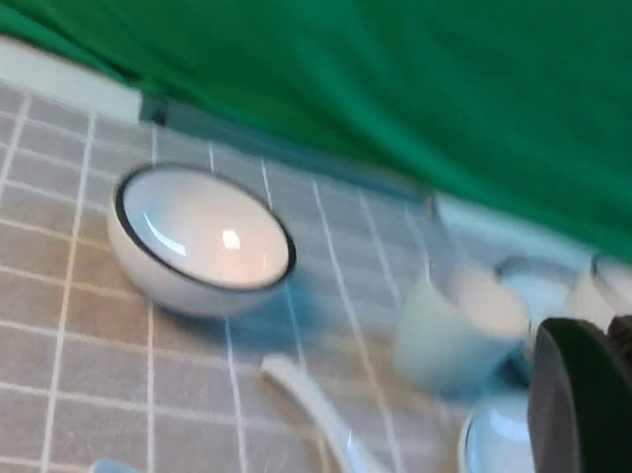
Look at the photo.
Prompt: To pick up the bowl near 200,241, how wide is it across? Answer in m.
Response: 0.105 meters

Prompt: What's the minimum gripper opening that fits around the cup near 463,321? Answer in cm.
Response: 6.9 centimeters

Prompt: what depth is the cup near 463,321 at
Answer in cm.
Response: 43.8 centimeters

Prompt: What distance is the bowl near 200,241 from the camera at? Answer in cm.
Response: 47.4 centimeters

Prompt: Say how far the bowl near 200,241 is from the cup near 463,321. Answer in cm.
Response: 16.8 centimeters

